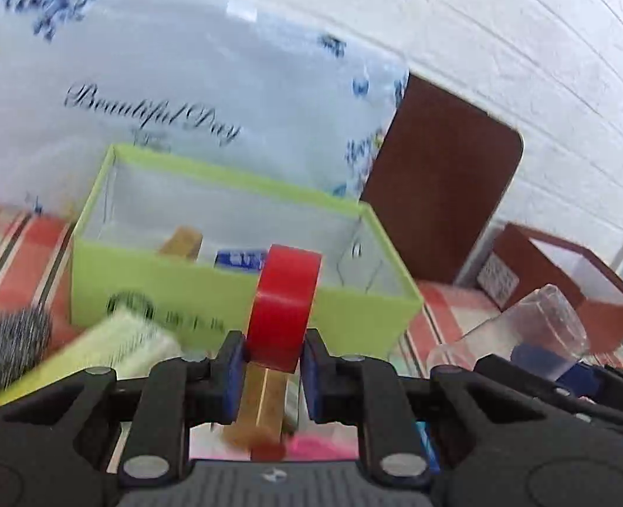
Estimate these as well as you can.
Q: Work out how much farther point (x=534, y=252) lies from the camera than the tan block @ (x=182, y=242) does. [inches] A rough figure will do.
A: around 6 in
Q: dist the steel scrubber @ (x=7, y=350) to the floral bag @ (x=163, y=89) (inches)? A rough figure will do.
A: around 10 in
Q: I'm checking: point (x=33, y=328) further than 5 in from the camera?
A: yes
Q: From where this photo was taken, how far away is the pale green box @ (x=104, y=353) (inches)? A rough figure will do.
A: around 9 in
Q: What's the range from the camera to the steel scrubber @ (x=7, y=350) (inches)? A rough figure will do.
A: around 9 in
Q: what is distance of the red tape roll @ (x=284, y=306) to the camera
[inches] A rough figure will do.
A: around 5 in
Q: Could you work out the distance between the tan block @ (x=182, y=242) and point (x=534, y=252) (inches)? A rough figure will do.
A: around 18 in
